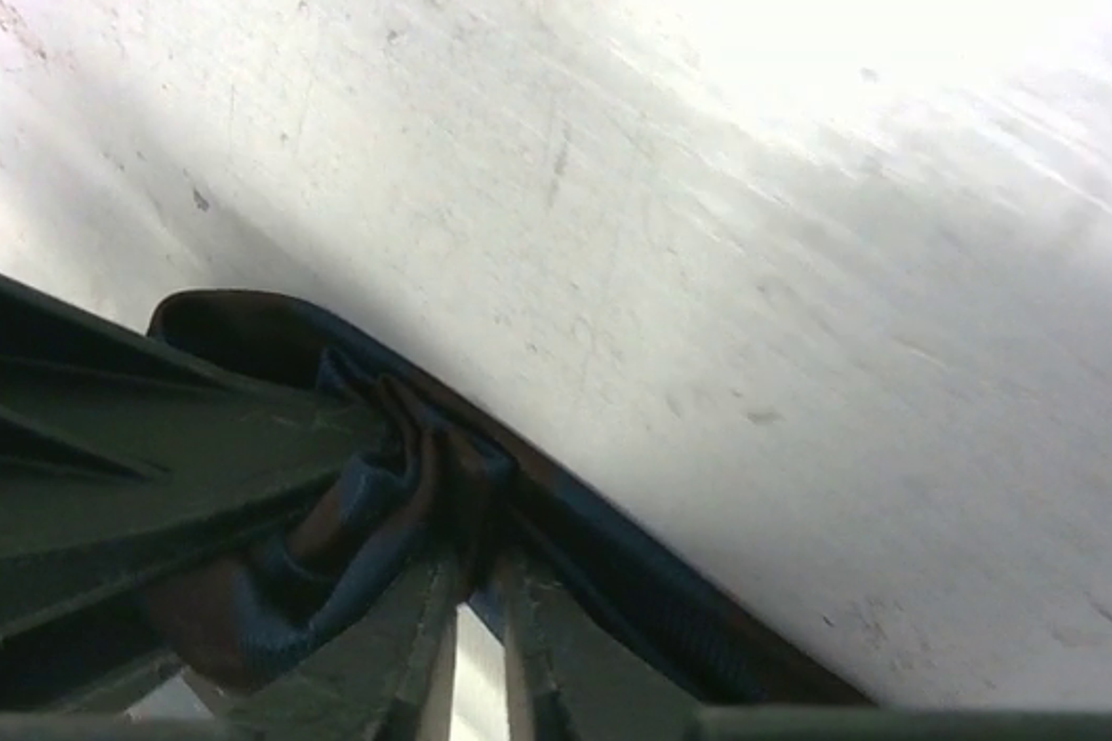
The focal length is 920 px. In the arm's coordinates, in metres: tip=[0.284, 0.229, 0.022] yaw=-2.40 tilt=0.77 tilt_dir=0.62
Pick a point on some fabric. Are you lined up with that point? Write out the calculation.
Fabric: pixel (455, 485)
Spot straight below the gripper: (478, 565)
Error right in the picture: about -0.004 m
Error up in the picture: about 0.017 m
Picture right, in the arm's axes = (cos(yaw), sin(yaw)) = (cos(-2.40), sin(-2.40)) = (-0.737, -0.675)
Picture up, in the arm's axes = (-sin(yaw), cos(yaw)) = (0.675, -0.737)
Move = error right * picture right + error up * picture up = -0.004 * (-0.737, -0.675) + 0.017 * (0.675, -0.737) = (0.014, -0.010) m
Target = tip + move = (0.284, 0.229) + (0.014, -0.010) = (0.298, 0.219) m
Distance to move = sqrt(0.014^2 + (-0.010)^2) = 0.017 m
Lined up (within 0.02 m)? 0.017 < 0.02, so yes
